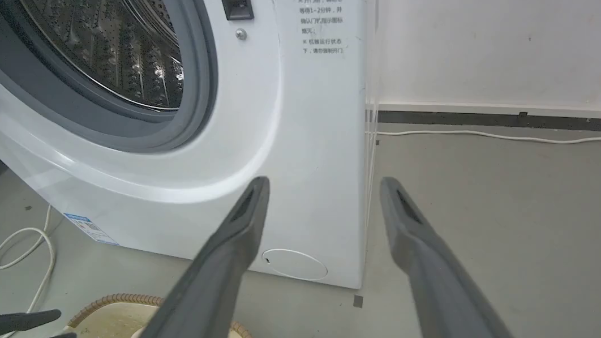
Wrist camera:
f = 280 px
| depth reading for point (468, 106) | 33.8 inches. |
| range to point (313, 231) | 14.6 inches. |
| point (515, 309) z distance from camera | 17.2 inches. |
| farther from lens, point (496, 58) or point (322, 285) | Point (496, 58). |
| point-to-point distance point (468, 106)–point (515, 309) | 24.6 inches. |
